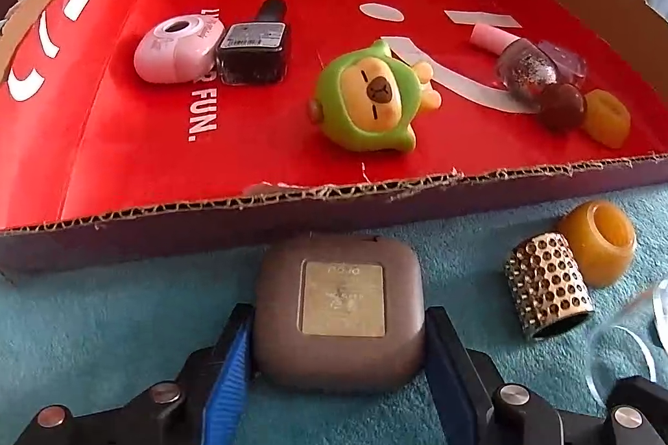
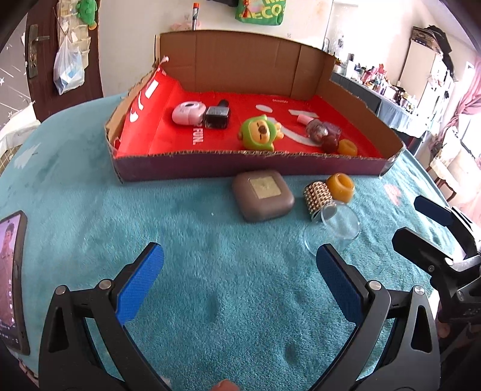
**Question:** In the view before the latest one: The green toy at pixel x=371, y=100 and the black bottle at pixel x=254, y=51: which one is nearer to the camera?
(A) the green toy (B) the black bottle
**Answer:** A

